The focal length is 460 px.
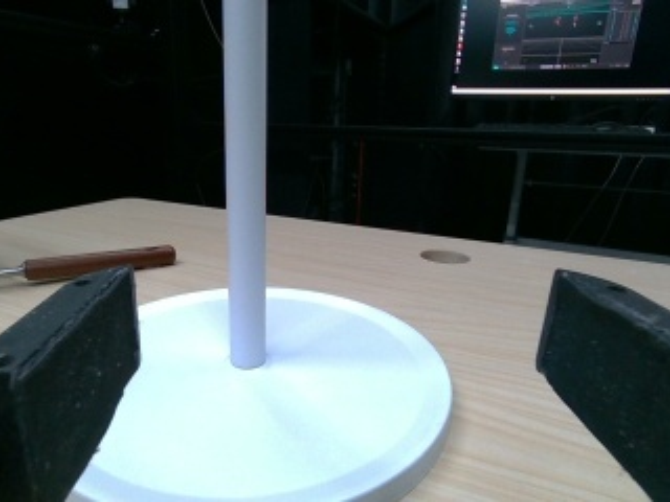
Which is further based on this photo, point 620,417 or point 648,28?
point 648,28

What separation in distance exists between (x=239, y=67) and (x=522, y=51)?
1.965 ft

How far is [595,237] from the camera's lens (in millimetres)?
1748

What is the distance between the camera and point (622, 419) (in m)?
0.079

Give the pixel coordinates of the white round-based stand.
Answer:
(310, 419)

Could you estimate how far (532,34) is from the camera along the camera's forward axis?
655mm

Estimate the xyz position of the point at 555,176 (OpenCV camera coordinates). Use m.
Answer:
(0.794, -0.270, 1.725)

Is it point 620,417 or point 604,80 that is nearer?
point 620,417

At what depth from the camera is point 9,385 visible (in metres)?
0.052

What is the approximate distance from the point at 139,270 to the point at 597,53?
65.3cm

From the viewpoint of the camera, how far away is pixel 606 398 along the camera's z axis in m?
0.082

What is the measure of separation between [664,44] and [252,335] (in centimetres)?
68.7

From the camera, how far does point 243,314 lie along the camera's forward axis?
0.224 m

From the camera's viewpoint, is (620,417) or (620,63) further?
(620,63)

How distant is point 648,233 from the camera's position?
1.689 meters

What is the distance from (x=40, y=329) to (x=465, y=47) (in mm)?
731

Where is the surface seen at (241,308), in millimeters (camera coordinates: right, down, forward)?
(-47, 29, 223)

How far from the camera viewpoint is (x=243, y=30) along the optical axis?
185 mm
